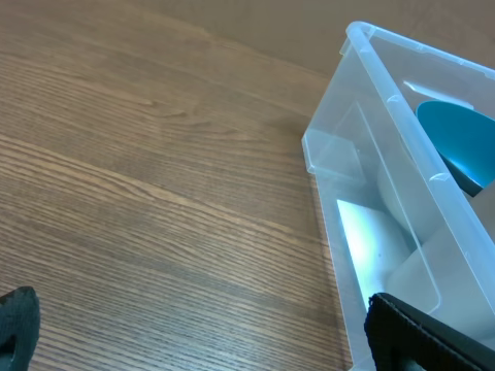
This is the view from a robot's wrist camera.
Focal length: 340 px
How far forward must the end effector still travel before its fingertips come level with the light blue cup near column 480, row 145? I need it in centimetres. Roughly 27.5 cm.
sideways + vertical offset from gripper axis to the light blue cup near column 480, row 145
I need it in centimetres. Right 29.9 cm, down 4.7 cm.
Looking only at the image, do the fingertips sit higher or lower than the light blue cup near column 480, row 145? Lower.
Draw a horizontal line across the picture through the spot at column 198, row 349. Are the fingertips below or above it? Above.
